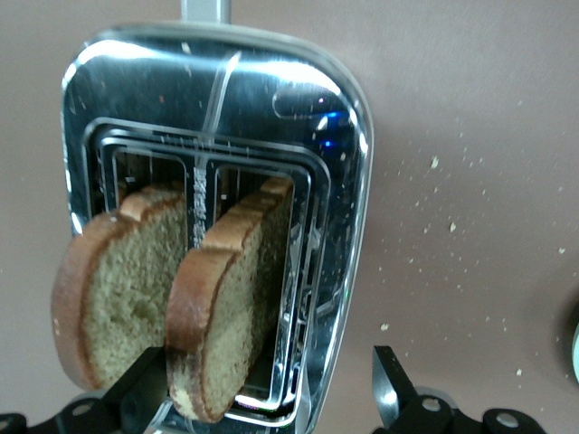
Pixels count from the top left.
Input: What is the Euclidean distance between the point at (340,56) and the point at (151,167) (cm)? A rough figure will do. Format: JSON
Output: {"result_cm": 19}
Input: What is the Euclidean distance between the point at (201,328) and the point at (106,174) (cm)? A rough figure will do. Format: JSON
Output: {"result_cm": 9}
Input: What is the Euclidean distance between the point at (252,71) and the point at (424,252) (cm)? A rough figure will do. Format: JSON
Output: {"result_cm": 27}
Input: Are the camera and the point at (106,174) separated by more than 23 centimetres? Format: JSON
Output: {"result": false}
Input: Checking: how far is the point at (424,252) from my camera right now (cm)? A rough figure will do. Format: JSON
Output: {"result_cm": 34}
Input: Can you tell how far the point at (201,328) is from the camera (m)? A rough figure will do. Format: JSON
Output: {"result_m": 0.14}
